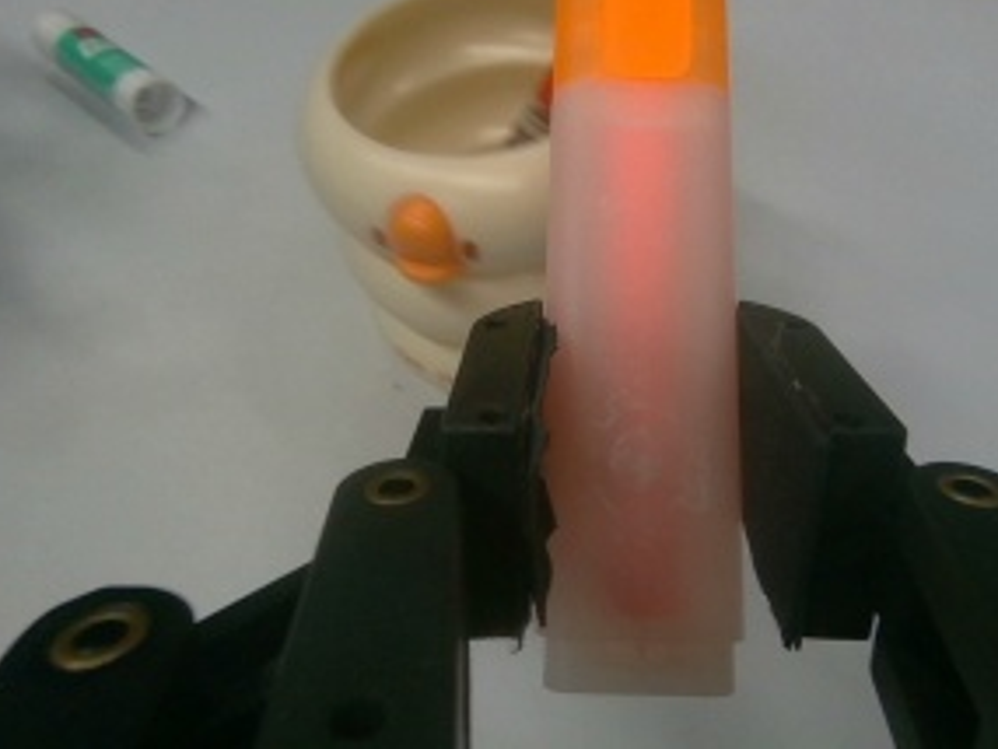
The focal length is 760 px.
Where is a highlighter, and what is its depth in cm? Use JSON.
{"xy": [639, 260], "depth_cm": 8.4}
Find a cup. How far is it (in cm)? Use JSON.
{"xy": [453, 173], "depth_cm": 16.8}
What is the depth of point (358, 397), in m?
0.25
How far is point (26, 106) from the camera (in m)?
0.37
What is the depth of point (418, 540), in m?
0.06
